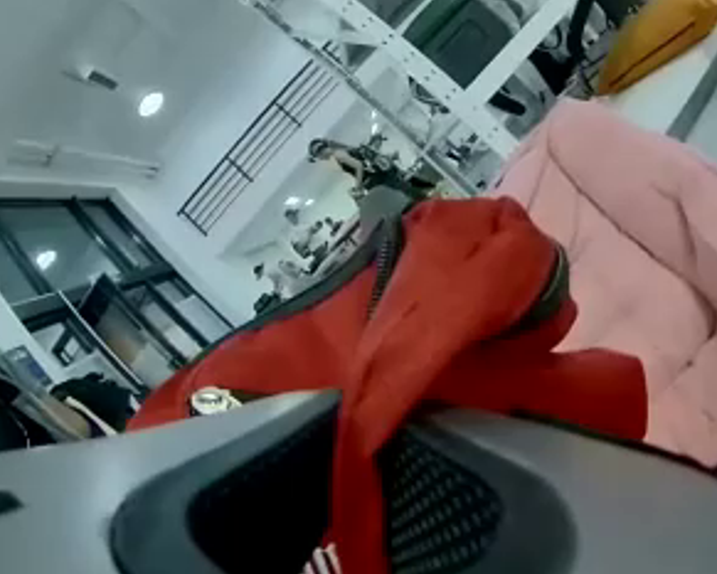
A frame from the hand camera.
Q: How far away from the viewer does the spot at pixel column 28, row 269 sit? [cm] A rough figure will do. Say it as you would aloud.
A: three hundred forty-five centimetres
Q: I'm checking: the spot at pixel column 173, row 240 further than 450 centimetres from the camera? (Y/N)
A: Y
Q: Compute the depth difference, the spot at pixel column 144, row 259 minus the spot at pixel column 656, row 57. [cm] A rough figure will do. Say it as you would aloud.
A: four hundred sixty-eight centimetres
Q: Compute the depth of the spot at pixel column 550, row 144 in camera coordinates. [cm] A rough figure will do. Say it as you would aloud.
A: sixty-seven centimetres
